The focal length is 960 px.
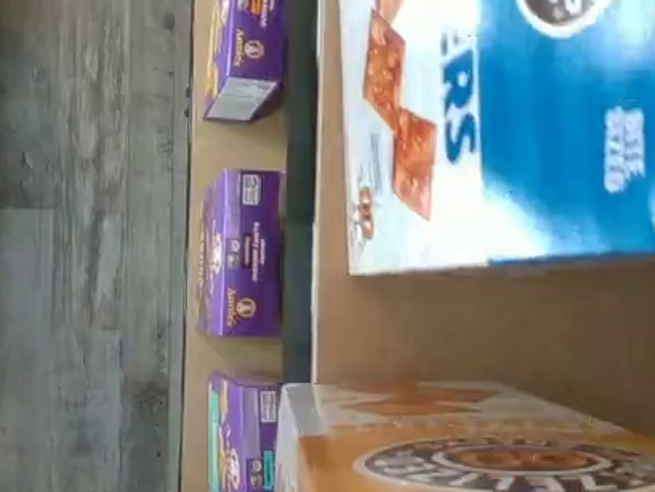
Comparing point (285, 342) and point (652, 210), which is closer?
point (652, 210)

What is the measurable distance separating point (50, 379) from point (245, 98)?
0.374 metres

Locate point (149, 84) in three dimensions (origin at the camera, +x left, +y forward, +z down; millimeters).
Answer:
(195, 1059, -177)

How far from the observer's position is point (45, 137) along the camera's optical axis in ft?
3.387

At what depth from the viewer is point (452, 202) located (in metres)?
0.239

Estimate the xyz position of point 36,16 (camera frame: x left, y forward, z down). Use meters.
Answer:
(0.312, 1.038, -0.245)

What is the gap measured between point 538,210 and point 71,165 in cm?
90.5

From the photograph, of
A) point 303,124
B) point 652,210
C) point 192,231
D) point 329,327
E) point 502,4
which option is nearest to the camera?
point 652,210

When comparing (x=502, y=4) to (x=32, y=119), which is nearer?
(x=502, y=4)

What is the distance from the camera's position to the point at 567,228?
180mm

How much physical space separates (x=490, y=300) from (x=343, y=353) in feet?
0.193

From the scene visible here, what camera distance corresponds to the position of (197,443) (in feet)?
3.230

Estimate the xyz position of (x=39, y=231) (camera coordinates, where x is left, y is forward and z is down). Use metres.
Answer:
(0.305, 1.025, -0.015)

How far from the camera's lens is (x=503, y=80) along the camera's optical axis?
20.8 cm

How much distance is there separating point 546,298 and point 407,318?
54 mm

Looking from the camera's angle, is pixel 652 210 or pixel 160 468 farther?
pixel 160 468

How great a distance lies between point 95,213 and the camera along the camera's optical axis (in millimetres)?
1039

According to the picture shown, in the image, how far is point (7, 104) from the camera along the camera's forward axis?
102.6 cm

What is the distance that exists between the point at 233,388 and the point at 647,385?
50.8cm

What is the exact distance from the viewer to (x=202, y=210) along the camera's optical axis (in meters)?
0.977

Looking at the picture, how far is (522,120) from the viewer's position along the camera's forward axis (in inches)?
7.84

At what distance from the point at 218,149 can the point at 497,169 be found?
2.648ft

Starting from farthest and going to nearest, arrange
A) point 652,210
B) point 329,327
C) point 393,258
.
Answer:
point 329,327 → point 393,258 → point 652,210
